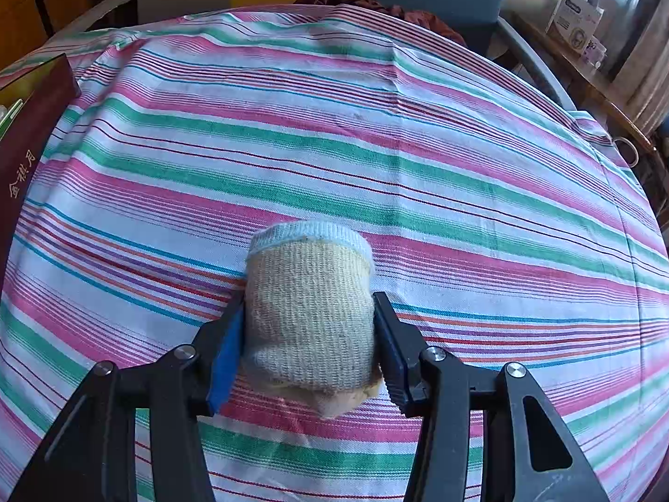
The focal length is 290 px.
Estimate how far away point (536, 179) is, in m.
0.197
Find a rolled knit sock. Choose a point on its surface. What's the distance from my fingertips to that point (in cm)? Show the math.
Where the fingertips would meet: pixel (311, 301), depth ≈ 12.9 cm
Rolled knit sock: pixel (310, 315), depth ≈ 9.7 cm
Ahead = object depth − fingertip depth = 9.7 − 12.9 = -3.2 cm
Right of the fingertips ≈ -0.1 cm
Down from the fingertips ≈ -0.4 cm
Straight-line distance = √(ahead² + right² + down²) = √((-3.2)² + (-0.1)² + (-0.4)²) = 3.2 cm
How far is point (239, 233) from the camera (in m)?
0.152
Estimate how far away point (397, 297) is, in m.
0.142
